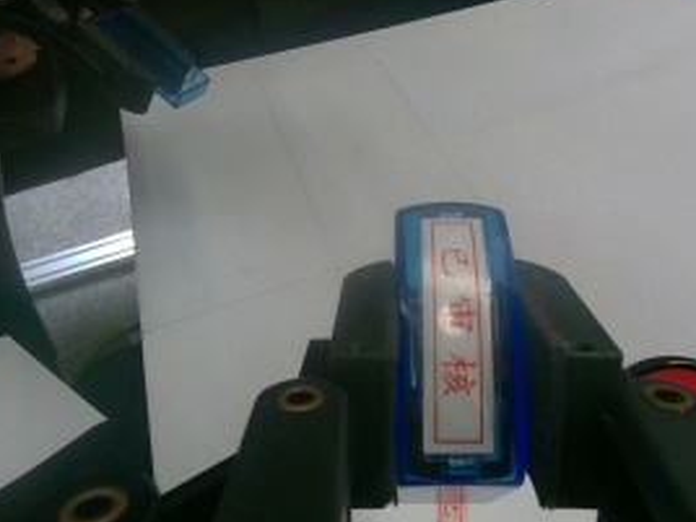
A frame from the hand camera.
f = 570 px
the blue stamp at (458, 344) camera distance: 8.4 cm
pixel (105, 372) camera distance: 36.9 cm
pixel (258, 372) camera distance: 27.5 cm
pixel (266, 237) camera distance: 33.6 cm
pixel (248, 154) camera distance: 39.2 cm
